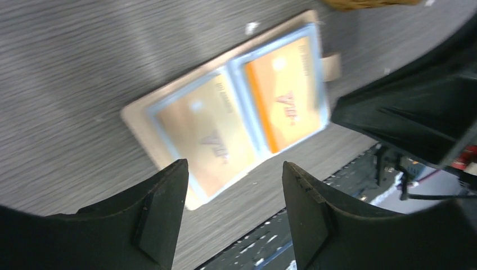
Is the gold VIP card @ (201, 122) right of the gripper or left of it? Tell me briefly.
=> left
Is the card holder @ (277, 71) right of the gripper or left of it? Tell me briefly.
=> right
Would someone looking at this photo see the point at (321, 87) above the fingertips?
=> Yes.
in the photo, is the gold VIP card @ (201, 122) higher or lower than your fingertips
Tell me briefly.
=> In the photo, the gold VIP card @ (201, 122) appears higher than the fingertips.
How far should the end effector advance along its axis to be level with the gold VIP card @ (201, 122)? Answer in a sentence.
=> That'd be 37 millimeters.
